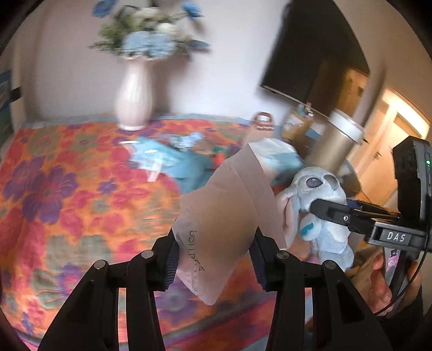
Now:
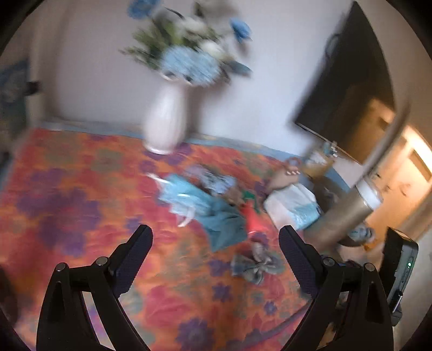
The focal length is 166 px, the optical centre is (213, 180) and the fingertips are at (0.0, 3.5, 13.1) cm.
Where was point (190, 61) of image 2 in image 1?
[148, 40]
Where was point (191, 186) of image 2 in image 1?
[159, 144]
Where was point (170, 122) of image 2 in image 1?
[138, 99]
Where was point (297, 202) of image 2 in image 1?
[273, 151]
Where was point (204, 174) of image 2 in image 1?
[173, 136]
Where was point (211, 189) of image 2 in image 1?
[180, 148]
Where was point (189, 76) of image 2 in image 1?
[149, 53]
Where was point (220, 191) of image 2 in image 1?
[187, 145]
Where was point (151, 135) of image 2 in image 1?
[121, 113]
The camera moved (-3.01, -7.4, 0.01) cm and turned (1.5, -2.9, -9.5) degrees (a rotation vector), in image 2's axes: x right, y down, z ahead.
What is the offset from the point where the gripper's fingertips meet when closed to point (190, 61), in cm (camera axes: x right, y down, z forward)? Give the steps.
Same point in image 1: (148, 40)
Lens distortion: too large to triangulate
Depth by eye ≈ 21.3 cm
Right of the camera ≈ -3.7 cm
Down from the camera ≈ -18.9 cm
From the fingertips = (right, down, depth) − fingertips = (-3.7, -18.9, 21.3) − (0.0, 3.5, 13.1) = (-3.7, -22.4, 8.2) cm
Is that point where the fingertips would close? no
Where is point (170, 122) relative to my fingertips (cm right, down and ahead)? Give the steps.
Same point in image 1: (138, 99)
Lens distortion: too large to triangulate
Depth by eye ≈ 29.2 cm
Right of the camera ≈ -8.1 cm
Down from the camera ≈ -10.8 cm
From the fingertips = (right, down, depth) − fingertips = (-8.1, -10.8, 29.2) − (0.0, 3.5, 13.1) = (-8.1, -14.3, 16.1) cm
Is that point where the fingertips would close? no
